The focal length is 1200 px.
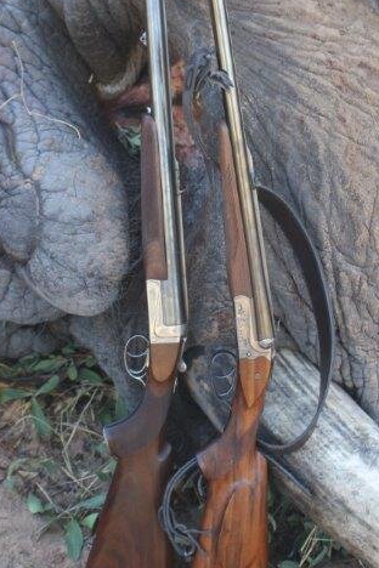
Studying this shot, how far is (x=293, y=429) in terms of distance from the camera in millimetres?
2837

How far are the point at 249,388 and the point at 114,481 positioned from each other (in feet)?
1.35

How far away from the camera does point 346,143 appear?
2.79 m

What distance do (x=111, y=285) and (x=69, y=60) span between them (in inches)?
24.0

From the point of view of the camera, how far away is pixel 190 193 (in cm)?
304

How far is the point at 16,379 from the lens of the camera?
3532 mm

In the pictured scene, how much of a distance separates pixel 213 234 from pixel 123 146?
454 millimetres

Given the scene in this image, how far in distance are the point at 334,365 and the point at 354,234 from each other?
33 cm

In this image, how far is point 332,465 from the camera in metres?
2.71

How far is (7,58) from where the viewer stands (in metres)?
2.94

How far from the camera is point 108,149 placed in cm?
305

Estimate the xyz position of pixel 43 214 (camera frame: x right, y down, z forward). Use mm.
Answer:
(-348, -166, 2841)

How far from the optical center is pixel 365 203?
2.81 metres

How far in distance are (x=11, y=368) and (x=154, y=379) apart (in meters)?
0.84

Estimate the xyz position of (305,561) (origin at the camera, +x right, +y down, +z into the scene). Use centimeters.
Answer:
(29, 70, 307)

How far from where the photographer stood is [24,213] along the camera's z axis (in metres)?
2.88

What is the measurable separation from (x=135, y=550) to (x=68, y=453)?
2.04ft

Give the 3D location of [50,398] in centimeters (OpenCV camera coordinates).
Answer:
(-41, 34, 355)
